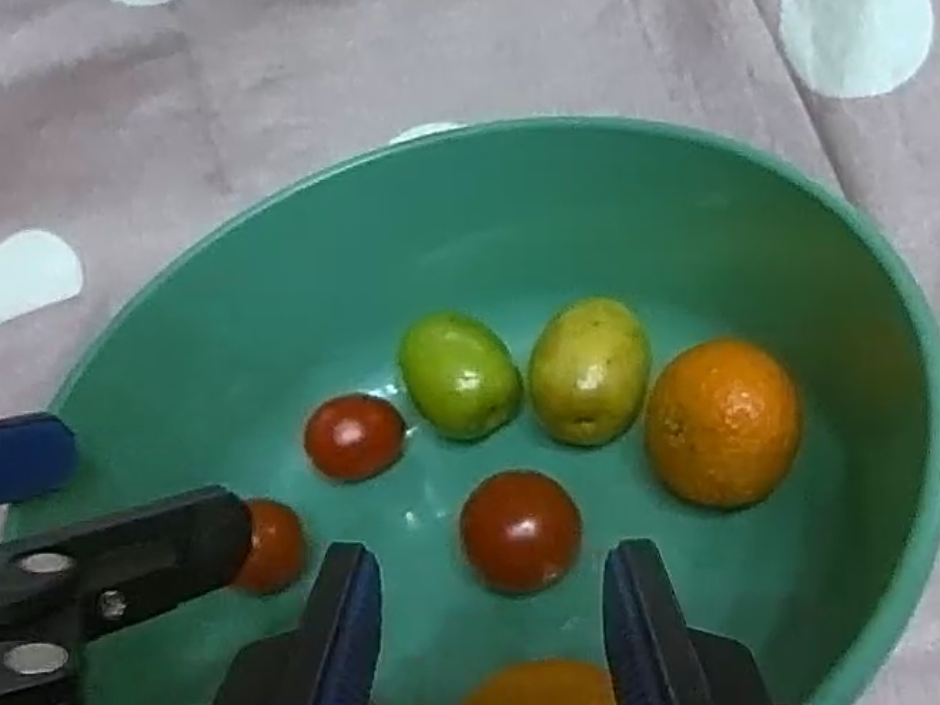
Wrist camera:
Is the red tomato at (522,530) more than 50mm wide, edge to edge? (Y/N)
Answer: N
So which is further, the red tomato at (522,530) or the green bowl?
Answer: My answer is the green bowl.
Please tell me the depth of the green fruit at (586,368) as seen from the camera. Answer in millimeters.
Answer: I'd say 240mm.
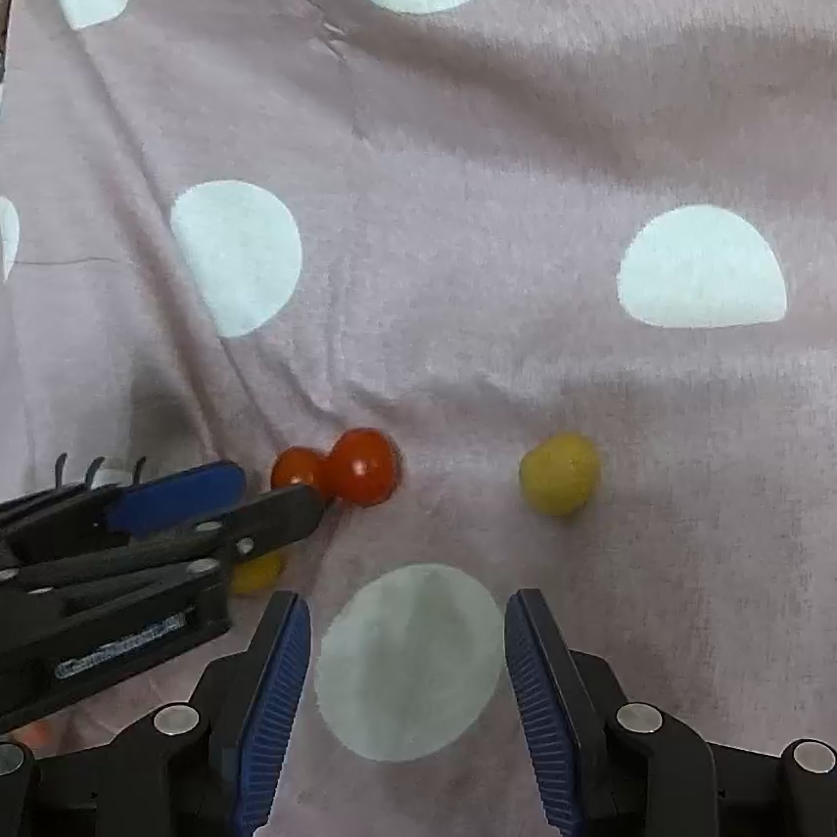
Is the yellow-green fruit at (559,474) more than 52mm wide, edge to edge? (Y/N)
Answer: N
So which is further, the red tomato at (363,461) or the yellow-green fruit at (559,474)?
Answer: My answer is the red tomato.
